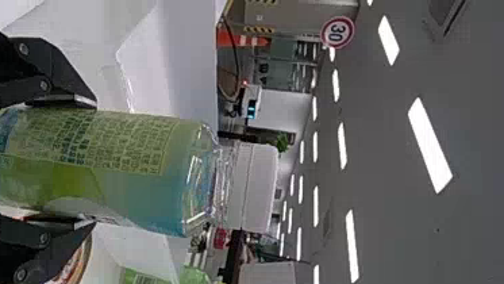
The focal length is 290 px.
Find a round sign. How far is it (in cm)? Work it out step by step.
Pixel: (338, 31)
Opposite edges: (328, 21), (348, 42)
Size in the image = √((348 − 328)² + (42 − 21)²) = 29 px
Physical size ≈ 41.8 cm
Distance = focal length × physical size ÷ size in the image = 290 × 41.8 ÷ 29 = 418.0 cm
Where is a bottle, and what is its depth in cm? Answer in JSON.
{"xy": [112, 167], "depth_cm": 11.4}
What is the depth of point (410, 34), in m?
3.920
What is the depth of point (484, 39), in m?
2.563
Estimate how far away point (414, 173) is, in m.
3.281
